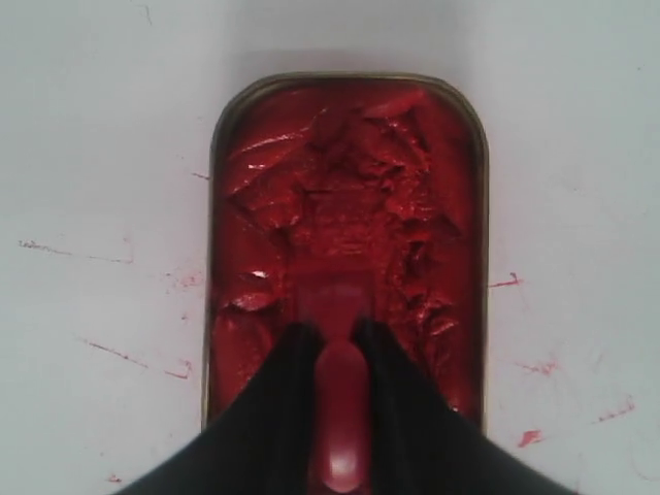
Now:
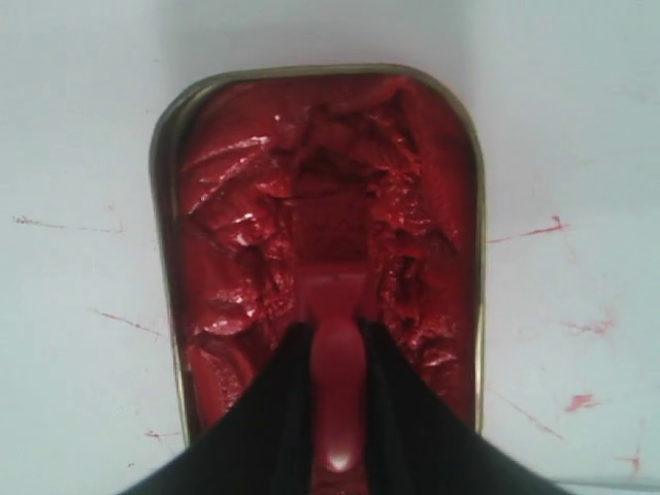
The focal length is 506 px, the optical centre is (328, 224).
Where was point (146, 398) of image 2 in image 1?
[120, 435]
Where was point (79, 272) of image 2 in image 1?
[76, 300]
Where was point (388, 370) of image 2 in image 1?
on the gripper
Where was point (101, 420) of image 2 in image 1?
[63, 460]
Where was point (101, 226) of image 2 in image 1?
[110, 255]
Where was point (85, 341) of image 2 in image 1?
[65, 372]
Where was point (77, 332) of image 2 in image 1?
[59, 362]
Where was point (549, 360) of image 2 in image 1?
[506, 398]
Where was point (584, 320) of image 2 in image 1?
[533, 362]
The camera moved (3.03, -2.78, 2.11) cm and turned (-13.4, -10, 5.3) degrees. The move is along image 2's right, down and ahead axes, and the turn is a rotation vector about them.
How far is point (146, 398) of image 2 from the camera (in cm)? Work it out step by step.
Match in image 1: (120, 435)
Lens distortion: small
Corrected for the turn = (120, 435) rotated by (13.4, 10, -5.3) degrees = (240, 312)
Shift in x = 240 - 146 = 94 px
Pixels from centre = 240 - 328 = -88 px
Depth = (focal length * move right - pixels from centre * move ahead) / shift = (506 * 3.03 - (-88) * 2.11) / 94 = (1533.18 - (-185.68)) / 94 = 1718.86 / 94 = 18.3 cm
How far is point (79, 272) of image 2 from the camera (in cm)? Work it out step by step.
Match in image 1: (76, 300)
Lens distortion: small
Corrected for the turn = (76, 300) rotated by (13.4, 10, -5.3) degrees = (183, 197)
Shift in x = 183 - 79 = 104 px
Pixels from centre = 183 - 328 = -145 px
Depth = (focal length * move right - pixels from centre * move ahead) / shift = (506 * 3.03 - (-145) * 2.11) / 104 = (1533.18 - (-305.95)) / 104 = 1839.13 / 104 = 17.7 cm
